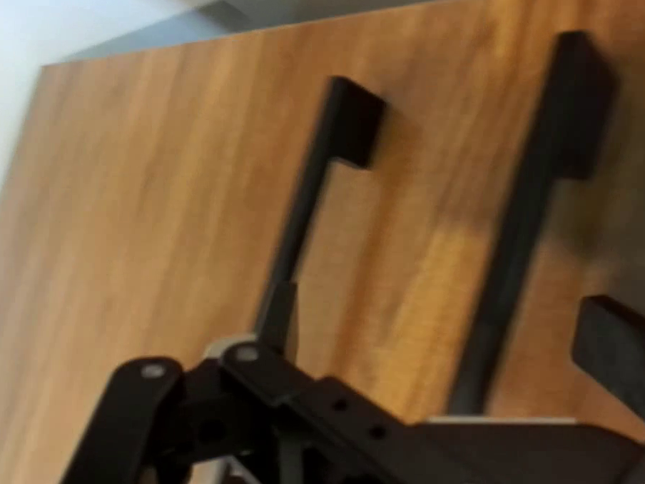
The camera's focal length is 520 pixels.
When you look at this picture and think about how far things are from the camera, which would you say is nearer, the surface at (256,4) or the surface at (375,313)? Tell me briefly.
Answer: The surface at (375,313) is in front.
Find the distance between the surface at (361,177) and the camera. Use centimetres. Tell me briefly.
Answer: Maybe 25 cm.
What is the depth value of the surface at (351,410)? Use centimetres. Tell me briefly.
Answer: About 9 cm from the camera.
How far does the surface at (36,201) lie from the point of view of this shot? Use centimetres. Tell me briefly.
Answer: Looks like 56 cm.
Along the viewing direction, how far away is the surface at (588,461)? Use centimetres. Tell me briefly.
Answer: Roughly 8 cm.
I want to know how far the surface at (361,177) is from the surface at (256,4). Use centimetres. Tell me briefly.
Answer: Approximately 58 cm.
